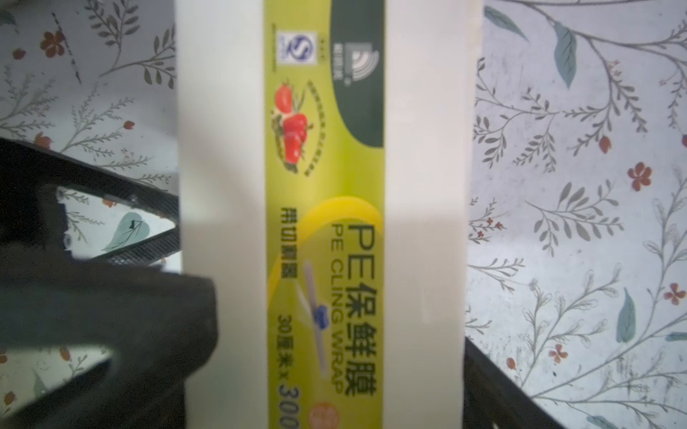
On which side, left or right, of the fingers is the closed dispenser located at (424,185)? right
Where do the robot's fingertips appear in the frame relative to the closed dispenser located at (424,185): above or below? below
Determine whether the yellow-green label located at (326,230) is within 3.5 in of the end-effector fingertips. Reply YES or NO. YES
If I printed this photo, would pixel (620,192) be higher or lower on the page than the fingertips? higher
